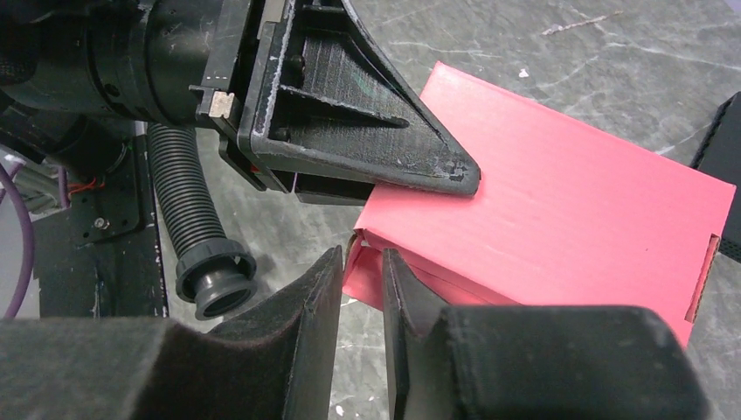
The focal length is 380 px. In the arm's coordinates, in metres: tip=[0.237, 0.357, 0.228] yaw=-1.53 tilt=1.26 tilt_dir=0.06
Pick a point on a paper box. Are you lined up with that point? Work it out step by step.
Paper box: at (587, 227)
Spot straight below the gripper: (365, 264)
Gap right in the picture ≈ 0.086 m
Gap up in the picture ≈ 0.009 m
Picture right, in the arm's axes = (cos(yaw), sin(yaw)) = (cos(-1.53), sin(-1.53)) = (0.041, -0.999)
Picture up, in the arm's axes = (-sin(yaw), cos(yaw)) = (0.999, 0.041)
Move = gap right × picture right + gap up × picture up = 0.086 × (0.041, -0.999) + 0.009 × (0.999, 0.041) = (0.013, -0.086) m
Goal = tip + move = (0.237, 0.357) + (0.013, -0.086) = (0.250, 0.271) m
Distance to move = √(0.013² + (-0.086)²) = 0.087 m
Lined up (within 0.02 m)? 0.087 ≥ 0.02, so no
